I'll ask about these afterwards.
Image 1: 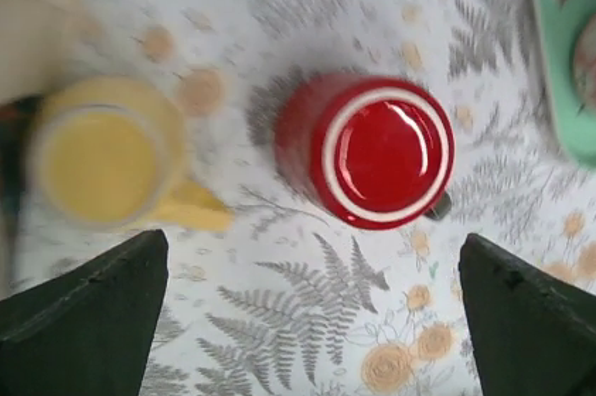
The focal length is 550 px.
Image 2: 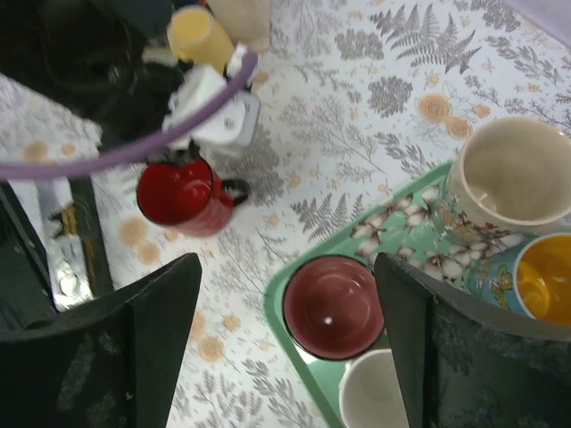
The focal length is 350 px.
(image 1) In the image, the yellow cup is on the left.
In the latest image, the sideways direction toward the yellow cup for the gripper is left.
